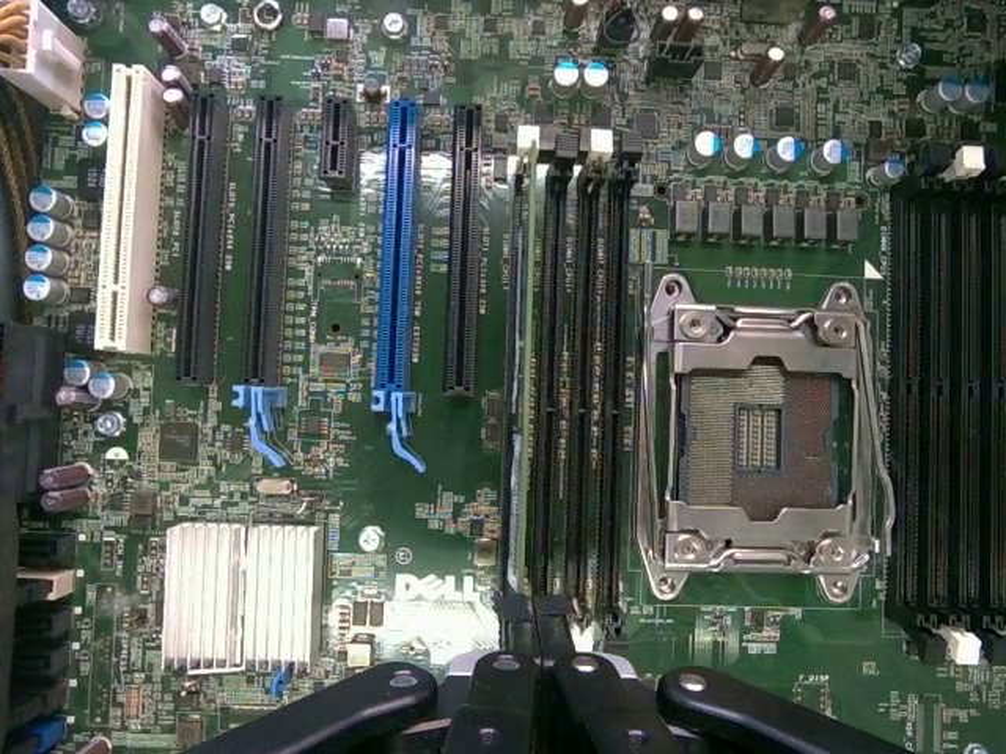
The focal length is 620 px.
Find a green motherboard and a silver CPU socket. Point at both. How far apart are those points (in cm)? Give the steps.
Green motherboard: at (348, 473), depth ≈ 19.6 cm
Silver CPU socket: at (767, 434), depth ≈ 19.8 cm
Gap across the image ≈ 13.5 cm
Depth gap = 19.8 - 19.6 = 0.2 cm
Total distance = √(gap across the image² + depth gap²) = √(13.5² + 0.2²) = 13.5 cm
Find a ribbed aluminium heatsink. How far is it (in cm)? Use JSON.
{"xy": [244, 594], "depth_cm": 18.5}
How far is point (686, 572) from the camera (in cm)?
19.7
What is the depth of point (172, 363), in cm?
19.6
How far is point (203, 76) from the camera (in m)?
0.200
